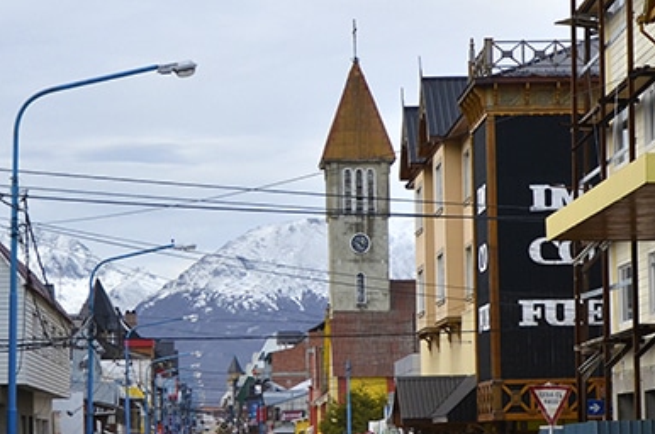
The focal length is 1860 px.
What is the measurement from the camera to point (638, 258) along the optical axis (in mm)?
39693

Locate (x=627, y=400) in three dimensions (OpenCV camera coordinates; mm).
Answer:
(6778, 4175, 42556)

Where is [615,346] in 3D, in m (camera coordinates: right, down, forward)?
(6.19, 2.80, 40.47)

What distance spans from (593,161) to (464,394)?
9035 mm

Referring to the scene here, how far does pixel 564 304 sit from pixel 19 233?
23745 millimetres

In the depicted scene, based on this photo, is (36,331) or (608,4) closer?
(608,4)

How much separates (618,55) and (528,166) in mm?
13094

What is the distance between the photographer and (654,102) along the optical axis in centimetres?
3765

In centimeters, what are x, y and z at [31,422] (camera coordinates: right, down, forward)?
(-957, 667, 5976)

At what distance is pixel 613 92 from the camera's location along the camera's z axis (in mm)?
39127

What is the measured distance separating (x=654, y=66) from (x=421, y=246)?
3073cm

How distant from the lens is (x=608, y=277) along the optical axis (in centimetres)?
4117

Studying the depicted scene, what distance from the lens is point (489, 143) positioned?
54.4 metres

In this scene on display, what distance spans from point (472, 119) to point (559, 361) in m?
7.71

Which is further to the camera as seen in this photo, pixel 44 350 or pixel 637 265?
pixel 44 350

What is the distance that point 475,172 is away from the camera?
2220 inches

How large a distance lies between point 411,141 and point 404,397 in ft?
35.2

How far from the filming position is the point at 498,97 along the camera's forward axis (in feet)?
178

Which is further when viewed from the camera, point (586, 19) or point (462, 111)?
point (462, 111)

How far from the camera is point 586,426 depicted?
38.7 m

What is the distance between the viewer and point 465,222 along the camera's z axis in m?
59.2
